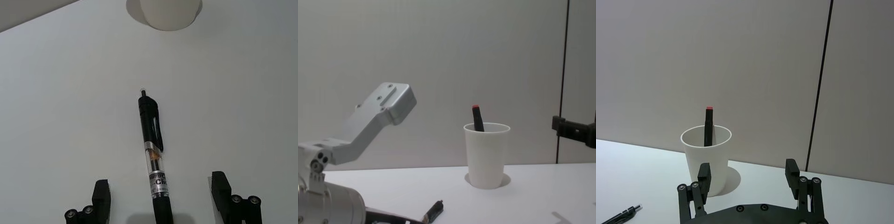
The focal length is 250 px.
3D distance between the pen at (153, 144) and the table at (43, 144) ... 86 millimetres
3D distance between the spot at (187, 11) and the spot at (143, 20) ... 53 millimetres
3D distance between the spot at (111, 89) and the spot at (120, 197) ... 91 millimetres
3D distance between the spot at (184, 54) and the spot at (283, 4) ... 155 millimetres
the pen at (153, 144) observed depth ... 194 millimetres
